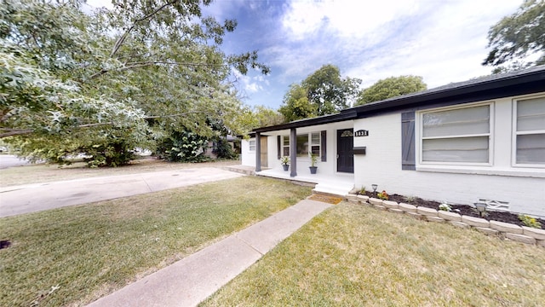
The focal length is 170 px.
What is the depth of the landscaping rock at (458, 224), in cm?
315.8
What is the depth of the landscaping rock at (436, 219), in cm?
338.5
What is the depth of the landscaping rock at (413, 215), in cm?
359.3
